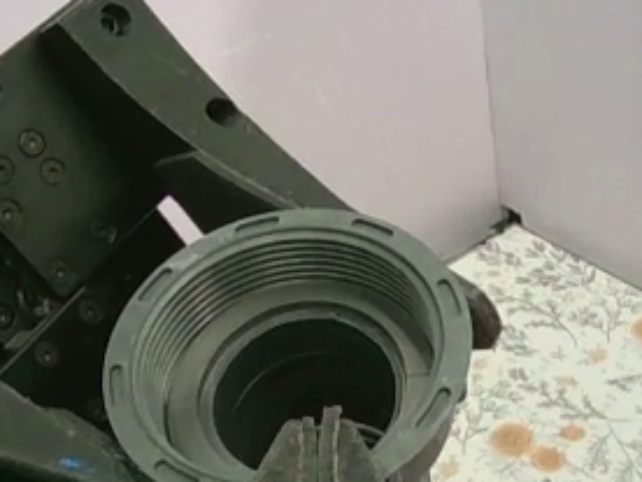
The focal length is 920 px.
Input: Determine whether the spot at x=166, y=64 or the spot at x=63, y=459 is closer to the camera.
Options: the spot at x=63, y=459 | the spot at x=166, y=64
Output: the spot at x=63, y=459
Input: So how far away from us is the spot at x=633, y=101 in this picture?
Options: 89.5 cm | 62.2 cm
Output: 89.5 cm
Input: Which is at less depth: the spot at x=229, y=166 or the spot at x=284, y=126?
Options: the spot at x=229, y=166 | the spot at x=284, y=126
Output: the spot at x=229, y=166
